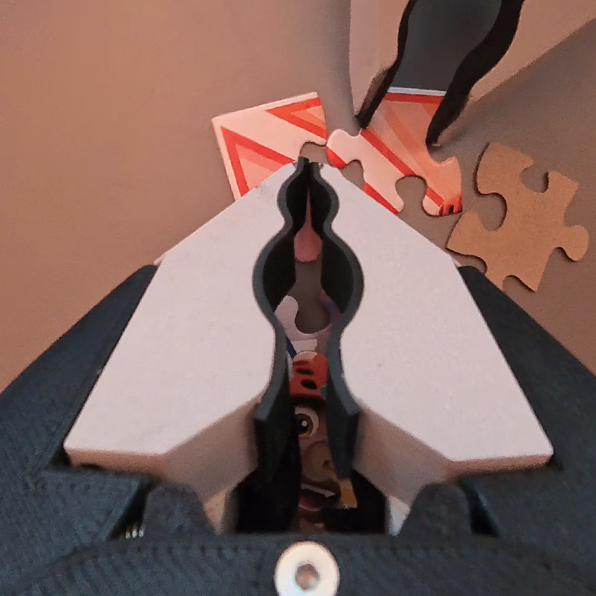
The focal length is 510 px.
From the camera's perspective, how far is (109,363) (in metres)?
0.079

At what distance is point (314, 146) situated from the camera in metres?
0.152

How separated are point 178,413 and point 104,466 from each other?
1.1 centimetres

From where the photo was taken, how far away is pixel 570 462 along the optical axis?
66mm

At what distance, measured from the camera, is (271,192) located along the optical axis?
115 millimetres

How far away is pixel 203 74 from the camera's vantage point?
0.480 feet

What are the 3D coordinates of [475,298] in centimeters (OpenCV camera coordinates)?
(3.1, -0.1, 8.8)

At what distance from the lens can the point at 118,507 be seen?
0.063 metres

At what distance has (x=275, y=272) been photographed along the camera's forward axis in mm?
103

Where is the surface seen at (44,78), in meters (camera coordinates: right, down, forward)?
(-0.073, -0.064, 0.141)

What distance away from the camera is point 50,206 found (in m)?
0.144

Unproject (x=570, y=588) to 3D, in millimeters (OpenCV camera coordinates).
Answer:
(26, 27, 53)

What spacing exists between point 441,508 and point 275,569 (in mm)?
20

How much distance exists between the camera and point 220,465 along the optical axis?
0.073 metres
